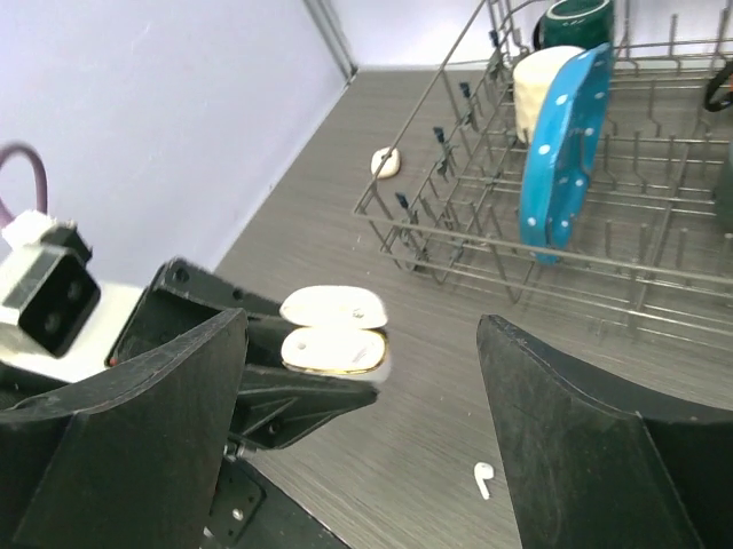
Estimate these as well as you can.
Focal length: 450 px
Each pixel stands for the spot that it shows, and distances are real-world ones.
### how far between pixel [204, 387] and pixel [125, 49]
69.5 centimetres

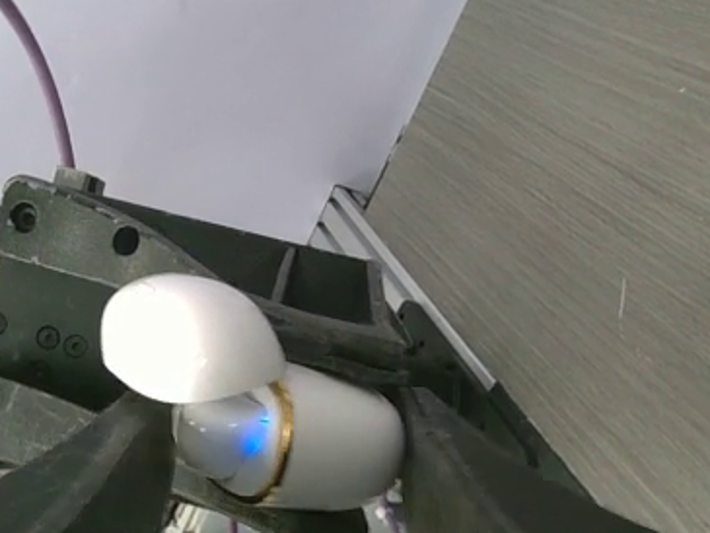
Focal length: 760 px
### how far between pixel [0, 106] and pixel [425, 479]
63.2 centimetres

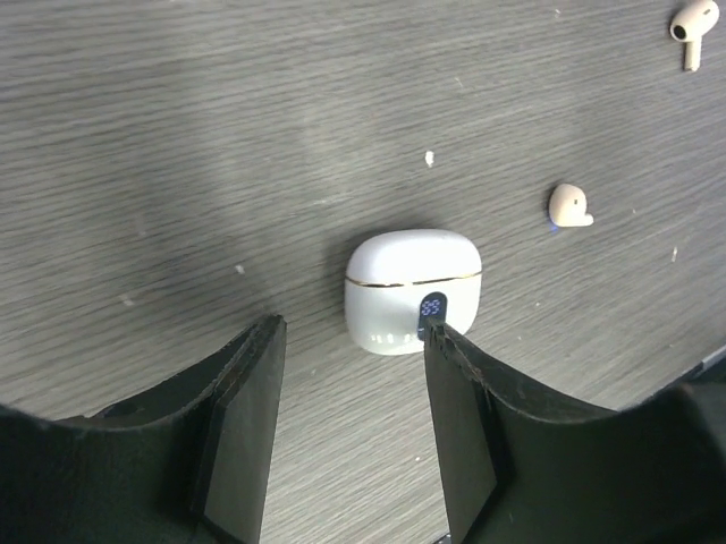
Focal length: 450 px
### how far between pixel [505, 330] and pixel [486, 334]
1.2 centimetres

